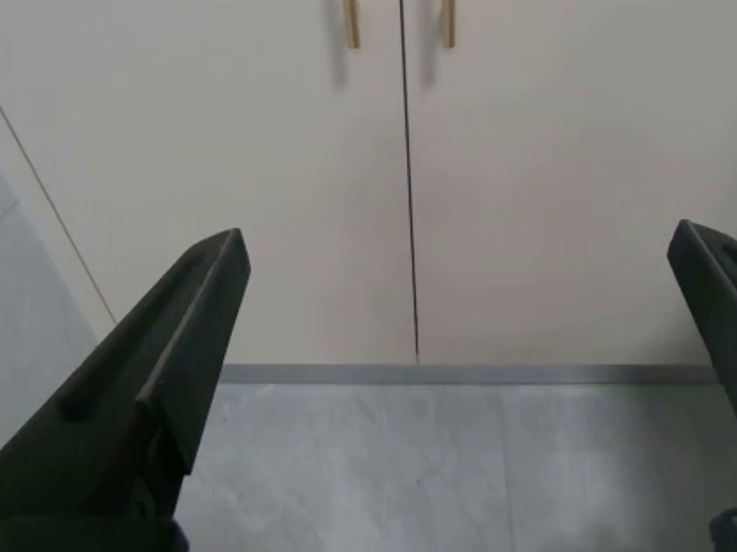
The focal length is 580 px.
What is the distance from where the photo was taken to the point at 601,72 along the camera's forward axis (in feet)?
1.71

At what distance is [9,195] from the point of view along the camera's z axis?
0.66 metres

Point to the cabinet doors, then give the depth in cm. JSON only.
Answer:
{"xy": [420, 141], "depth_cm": 58.9}

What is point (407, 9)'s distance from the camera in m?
0.50

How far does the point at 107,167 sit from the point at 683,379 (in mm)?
880

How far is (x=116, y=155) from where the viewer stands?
24.59 inches

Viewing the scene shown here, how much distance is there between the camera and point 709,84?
516mm

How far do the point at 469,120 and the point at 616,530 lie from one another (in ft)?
1.88

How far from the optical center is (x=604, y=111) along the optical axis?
546 mm

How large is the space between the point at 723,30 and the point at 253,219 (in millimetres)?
517

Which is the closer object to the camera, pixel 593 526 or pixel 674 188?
pixel 674 188

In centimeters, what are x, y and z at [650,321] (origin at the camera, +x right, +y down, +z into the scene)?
(38.3, 6.2, 74.2)

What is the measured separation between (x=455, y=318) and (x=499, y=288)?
0.08 m

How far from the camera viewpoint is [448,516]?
77.3 centimetres

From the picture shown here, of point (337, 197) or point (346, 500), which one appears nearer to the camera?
point (337, 197)

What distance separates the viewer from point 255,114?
582 mm

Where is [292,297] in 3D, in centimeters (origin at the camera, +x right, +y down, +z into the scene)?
(-9.8, 2.7, 75.6)

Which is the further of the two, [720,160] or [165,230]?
[165,230]
